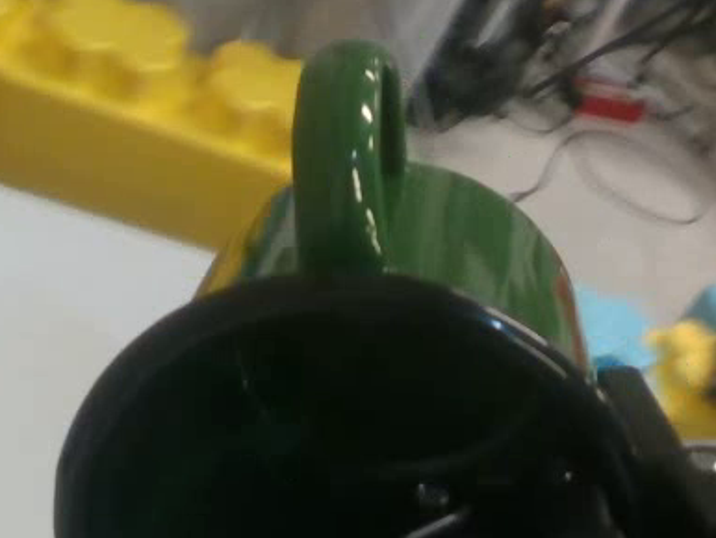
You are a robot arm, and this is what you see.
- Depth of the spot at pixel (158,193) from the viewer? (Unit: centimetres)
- 107.2 centimetres
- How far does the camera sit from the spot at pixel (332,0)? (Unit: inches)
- 44.1 inches
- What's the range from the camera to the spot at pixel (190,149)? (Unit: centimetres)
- 103.7 centimetres
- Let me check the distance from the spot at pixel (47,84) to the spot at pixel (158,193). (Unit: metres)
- 0.143 metres
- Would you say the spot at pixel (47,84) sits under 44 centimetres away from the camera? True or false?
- False
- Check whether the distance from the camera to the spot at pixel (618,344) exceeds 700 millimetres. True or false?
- True
